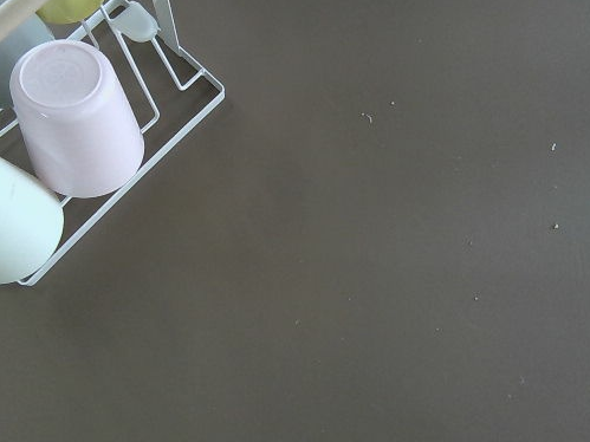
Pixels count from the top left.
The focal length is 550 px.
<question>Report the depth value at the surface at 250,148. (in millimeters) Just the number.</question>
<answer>470</answer>
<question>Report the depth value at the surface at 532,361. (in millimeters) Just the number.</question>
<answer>462</answer>
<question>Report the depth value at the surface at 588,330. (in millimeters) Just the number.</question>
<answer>471</answer>
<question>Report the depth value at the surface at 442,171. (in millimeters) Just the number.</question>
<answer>484</answer>
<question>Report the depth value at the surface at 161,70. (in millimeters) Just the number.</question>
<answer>473</answer>
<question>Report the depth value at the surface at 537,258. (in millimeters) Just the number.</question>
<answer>478</answer>
